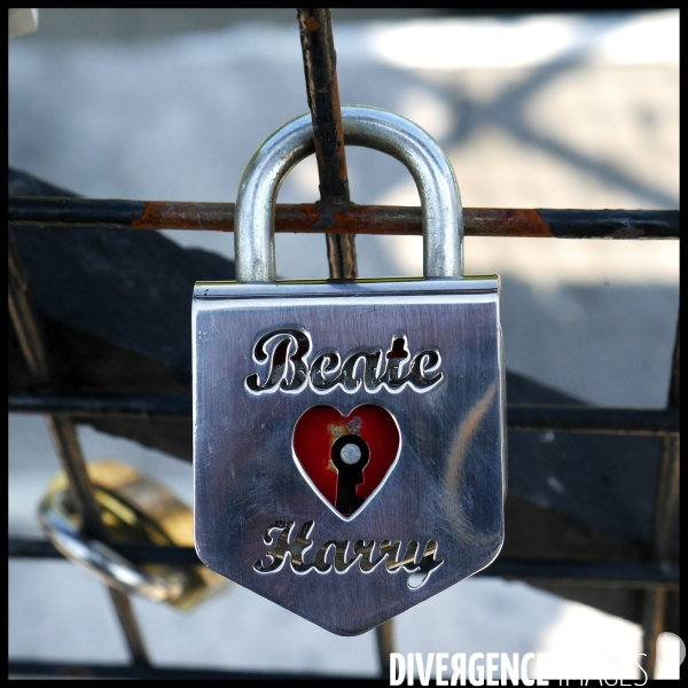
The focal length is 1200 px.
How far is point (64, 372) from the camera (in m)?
0.326
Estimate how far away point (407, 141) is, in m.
0.219
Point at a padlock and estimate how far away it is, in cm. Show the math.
Location: (349, 408)
Edge pixels: (344, 633), (353, 106)
Span in the image = √((353 - 344)² + (633 - 106)²) = 527 px
Physical span ≈ 9.2 cm
Distance from the camera = focal length × physical span / span in the image = 1200 × 9.2 / 527 = 20.9 cm
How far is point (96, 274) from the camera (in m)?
0.325
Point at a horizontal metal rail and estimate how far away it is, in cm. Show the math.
Location: (348, 219)
Edge pixels: (8, 210), (678, 224)
Span in the image = √((678 - 8)² + (224 - 210)²) = 670 px
Physical span ≈ 13.9 cm
Distance from the camera = focal length × physical span / span in the image = 1200 × 13.9 / 670 = 24.9 cm
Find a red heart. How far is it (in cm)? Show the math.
Location: (329, 454)
Edge pixels: (311, 484), (390, 413)
Span in the image = √((390 - 311)² + (484 - 413)²) = 106 px
Physical span ≈ 1.9 cm
Distance from the camera = focal length × physical span / span in the image = 1200 × 1.9 / 106 = 21.5 cm
